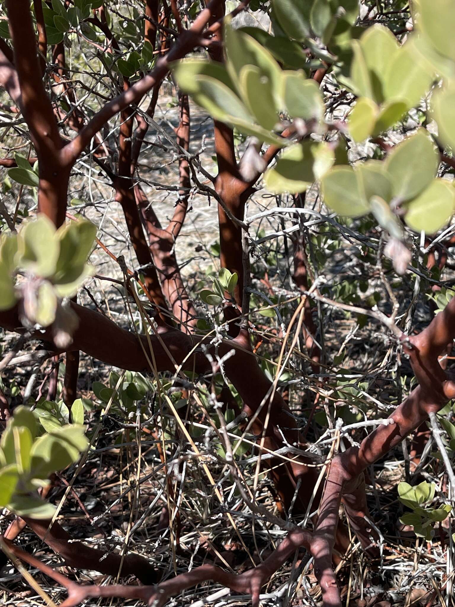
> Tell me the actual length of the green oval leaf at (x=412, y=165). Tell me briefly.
Maybe 1.4 inches.
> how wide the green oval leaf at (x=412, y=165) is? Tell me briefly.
Just about 1.0 inches.
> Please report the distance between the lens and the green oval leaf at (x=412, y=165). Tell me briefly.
About 16.4 inches.
